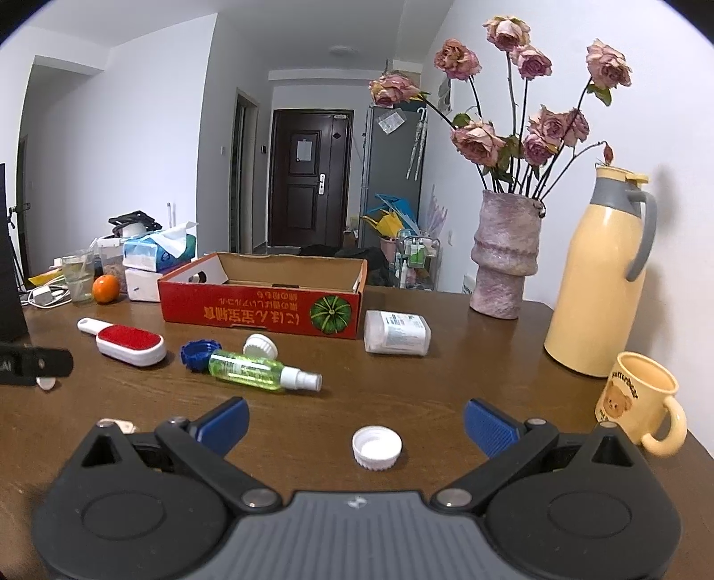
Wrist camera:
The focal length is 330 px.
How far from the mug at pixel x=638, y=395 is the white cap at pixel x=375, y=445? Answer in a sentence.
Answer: Measured in 3D, the distance from the white cap at pixel x=375, y=445 to the mug at pixel x=638, y=395 is 28.5 cm.
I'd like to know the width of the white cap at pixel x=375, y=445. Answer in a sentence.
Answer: Width-wise, the white cap at pixel x=375, y=445 comes in at 4.0 cm.
